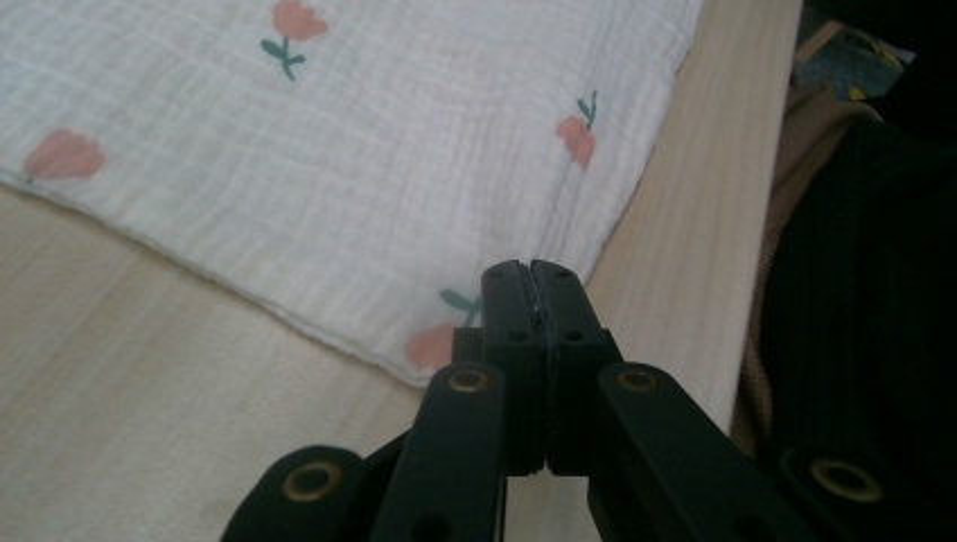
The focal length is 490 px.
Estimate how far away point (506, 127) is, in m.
0.15
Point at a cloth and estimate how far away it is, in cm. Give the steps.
Location: (346, 150)
Endpoints: (23, 191), (633, 191)
Apparent size = 633 - 23 = 610 px
Real size ≈ 15.8 cm
Distance from the camera = focal length × real size / apparent size = 490 × 15.8 / 610 = 12.7 cm
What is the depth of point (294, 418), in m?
0.11
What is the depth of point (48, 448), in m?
0.10
